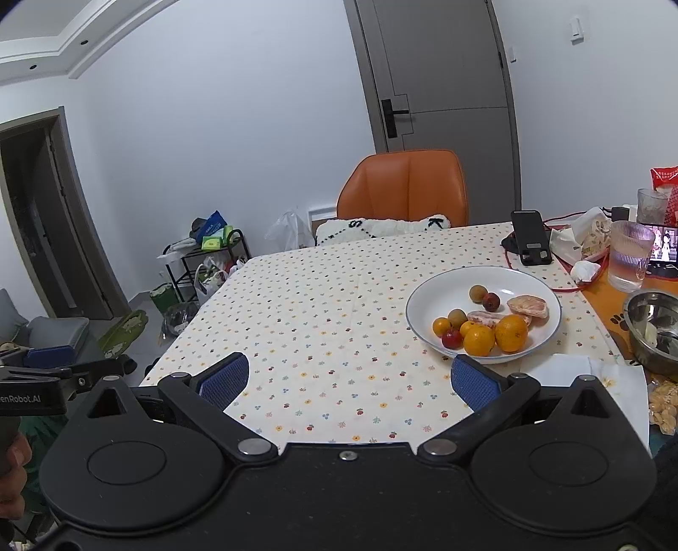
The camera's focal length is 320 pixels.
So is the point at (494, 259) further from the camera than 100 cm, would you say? Nope.
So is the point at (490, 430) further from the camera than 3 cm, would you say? Yep.
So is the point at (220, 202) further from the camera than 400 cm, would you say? Nope.
